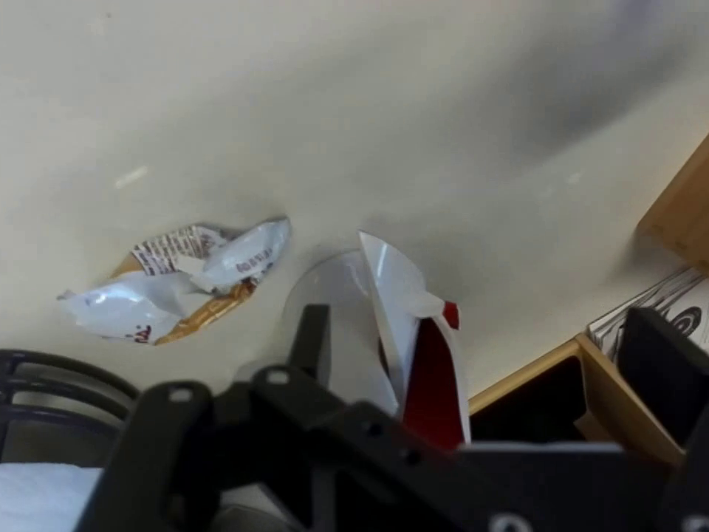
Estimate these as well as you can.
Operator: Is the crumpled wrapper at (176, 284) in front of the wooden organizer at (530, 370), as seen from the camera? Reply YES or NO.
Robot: YES
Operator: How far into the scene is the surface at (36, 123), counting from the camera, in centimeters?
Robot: 19
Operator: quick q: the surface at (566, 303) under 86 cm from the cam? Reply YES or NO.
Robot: YES
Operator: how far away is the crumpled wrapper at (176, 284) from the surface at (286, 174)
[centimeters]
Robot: 7
